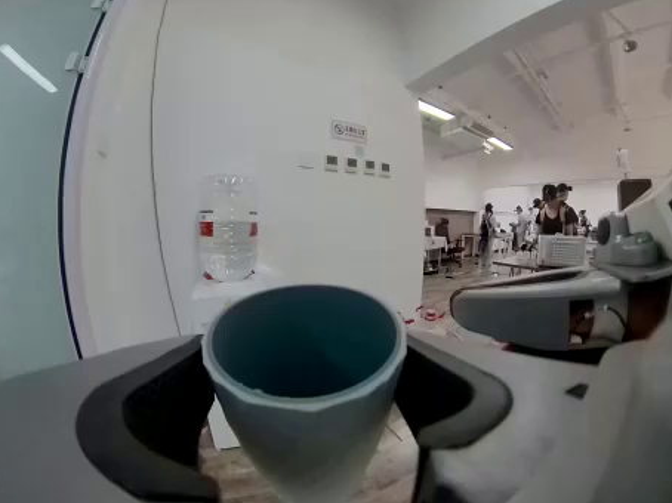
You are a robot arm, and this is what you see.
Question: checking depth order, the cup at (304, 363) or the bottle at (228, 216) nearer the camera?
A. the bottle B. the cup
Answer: B

